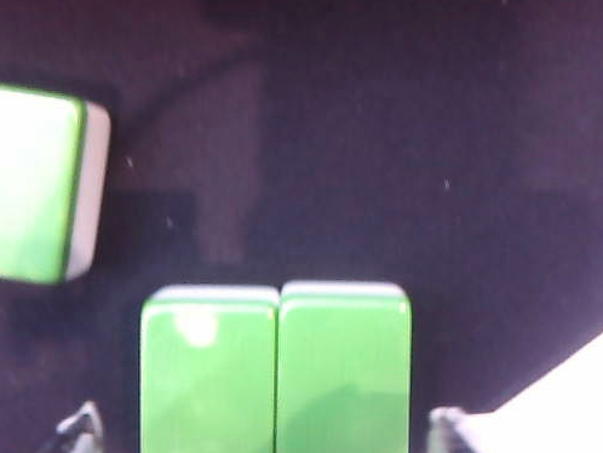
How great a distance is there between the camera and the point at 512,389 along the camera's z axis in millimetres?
158

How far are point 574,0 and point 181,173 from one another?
11.7 cm

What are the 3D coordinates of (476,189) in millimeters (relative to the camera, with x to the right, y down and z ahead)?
(49, -10, 152)

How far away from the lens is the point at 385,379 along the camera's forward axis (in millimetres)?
134

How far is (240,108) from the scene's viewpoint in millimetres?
150

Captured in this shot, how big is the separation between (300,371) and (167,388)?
0.033 m

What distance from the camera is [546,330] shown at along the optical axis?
15.6 centimetres

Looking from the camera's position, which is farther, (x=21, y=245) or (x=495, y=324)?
(x=495, y=324)

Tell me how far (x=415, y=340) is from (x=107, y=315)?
88 mm

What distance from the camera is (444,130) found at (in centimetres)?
15.0

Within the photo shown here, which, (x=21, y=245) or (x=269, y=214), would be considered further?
(x=269, y=214)

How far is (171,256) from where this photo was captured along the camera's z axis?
0.508 ft

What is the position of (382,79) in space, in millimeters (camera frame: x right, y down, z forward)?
(22, -40, 149)

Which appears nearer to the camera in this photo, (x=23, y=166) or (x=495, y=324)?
(x=23, y=166)

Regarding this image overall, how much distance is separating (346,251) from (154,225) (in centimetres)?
5.4

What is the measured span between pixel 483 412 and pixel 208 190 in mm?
101

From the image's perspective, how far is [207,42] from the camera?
0.488ft

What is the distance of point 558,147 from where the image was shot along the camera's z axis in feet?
0.493

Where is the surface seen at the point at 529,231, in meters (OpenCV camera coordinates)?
(0.064, 0.002, 0.153)

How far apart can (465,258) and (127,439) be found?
10.9 cm

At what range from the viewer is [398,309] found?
133 mm
